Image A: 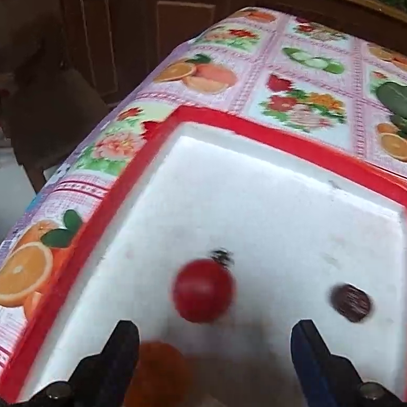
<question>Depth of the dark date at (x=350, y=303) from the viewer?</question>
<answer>I'd say 16.9 cm.</answer>
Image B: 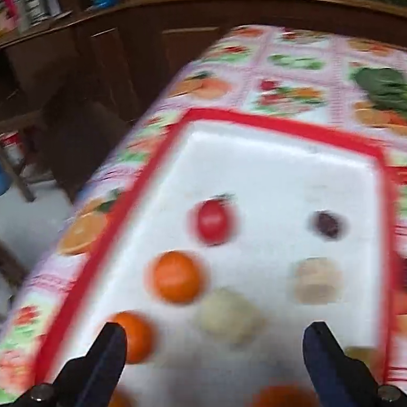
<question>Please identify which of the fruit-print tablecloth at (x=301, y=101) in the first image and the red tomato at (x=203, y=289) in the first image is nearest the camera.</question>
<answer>The red tomato is in front.</answer>
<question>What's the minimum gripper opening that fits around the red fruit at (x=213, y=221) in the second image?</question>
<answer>It measures about 2.9 cm.</answer>
